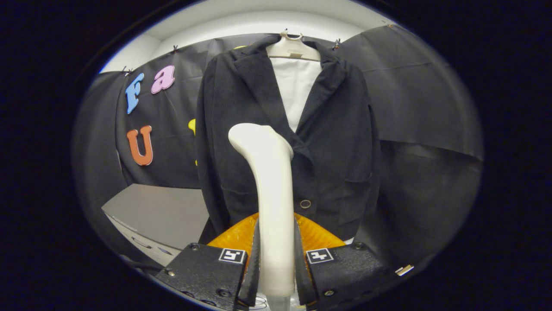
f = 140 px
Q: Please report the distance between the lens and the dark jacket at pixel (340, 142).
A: 25.4 cm
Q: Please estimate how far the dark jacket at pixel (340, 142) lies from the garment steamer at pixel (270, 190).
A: 19.9 cm
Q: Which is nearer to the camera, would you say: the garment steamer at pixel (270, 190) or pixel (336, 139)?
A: the garment steamer at pixel (270, 190)
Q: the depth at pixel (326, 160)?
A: 25.6 cm
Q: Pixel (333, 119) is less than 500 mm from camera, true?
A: yes
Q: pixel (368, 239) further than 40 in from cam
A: no
